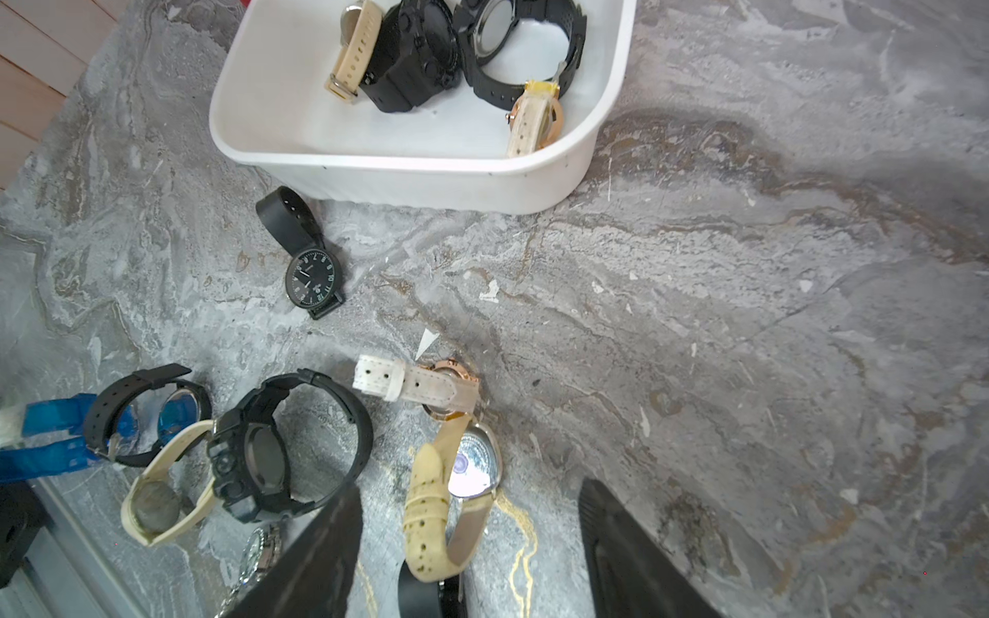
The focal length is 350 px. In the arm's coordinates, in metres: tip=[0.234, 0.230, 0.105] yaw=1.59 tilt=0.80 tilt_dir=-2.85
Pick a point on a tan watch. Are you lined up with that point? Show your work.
Tan watch: pixel (156, 473)
Going straight down, the gripper lands at: (526, 462)
Gap right in the image ~ -0.241 m
Gap up in the image ~ -0.012 m
Image right, in the arm's axes = (cos(yaw), sin(yaw)) = (cos(1.59), sin(1.59)) = (-0.019, 1.000)
Image up, in the arm's axes = (-sin(yaw), cos(yaw)) = (-1.000, -0.019)
Move = gap right * image right + gap up * image up = -0.241 * (-0.019, 1.000) + (-0.012) * (-1.000, -0.019) = (0.017, -0.241) m
Target = tip + move = (0.234, 0.230) + (0.017, -0.241) = (0.251, -0.011) m
Length of the move = sqrt(0.017**2 + (-0.241)**2) = 0.242 m
Lined up (within 0.02 m)? 0.242 >= 0.02, so no
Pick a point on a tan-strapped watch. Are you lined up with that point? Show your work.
Tan-strapped watch: pixel (358, 41)
Going straight down, the gripper lands at: (526, 462)
Gap right in the image ~ -0.097 m
Gap up in the image ~ 0.251 m
Image right, in the arm's axes = (cos(yaw), sin(yaw)) = (cos(1.59), sin(1.59)) = (-0.019, 1.000)
Image up, in the arm's axes = (-sin(yaw), cos(yaw)) = (-1.000, -0.019)
Move = gap right * image right + gap up * image up = -0.097 * (-0.019, 1.000) + 0.251 * (-1.000, -0.019) = (-0.249, -0.102) m
Target = tip + move = (0.234, 0.230) + (-0.249, -0.102) = (-0.015, 0.128) m
Length of the move = sqrt((-0.249)**2 + (-0.102)**2) = 0.269 m
Lined up (within 0.02 m)? 0.269 >= 0.02, so no
